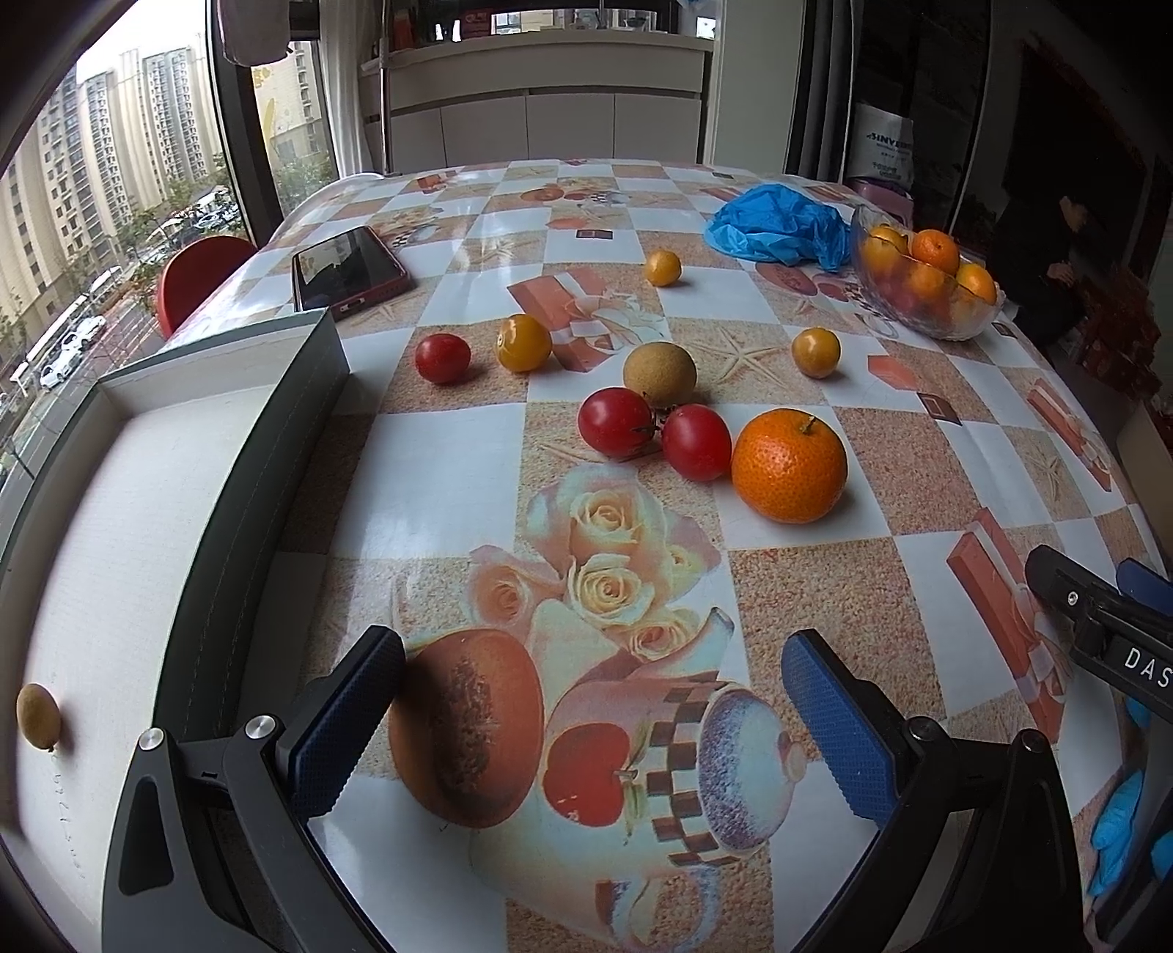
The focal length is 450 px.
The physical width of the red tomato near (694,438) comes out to 0.02 meters.
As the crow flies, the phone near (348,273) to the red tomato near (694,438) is 0.26 meters.
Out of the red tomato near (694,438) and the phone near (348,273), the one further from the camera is the phone.
